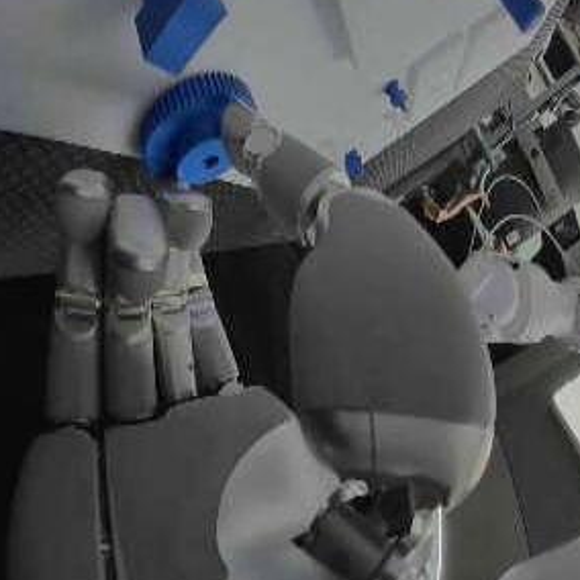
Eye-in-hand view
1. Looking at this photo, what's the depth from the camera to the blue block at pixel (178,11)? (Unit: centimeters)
~4.5 cm.
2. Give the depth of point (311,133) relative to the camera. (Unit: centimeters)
~20.2 cm.
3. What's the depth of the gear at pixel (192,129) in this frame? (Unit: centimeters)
~10.4 cm.
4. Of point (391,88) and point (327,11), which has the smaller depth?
Point (327,11).
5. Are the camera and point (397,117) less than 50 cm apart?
Yes.
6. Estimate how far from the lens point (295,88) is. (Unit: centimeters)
~13.9 cm.
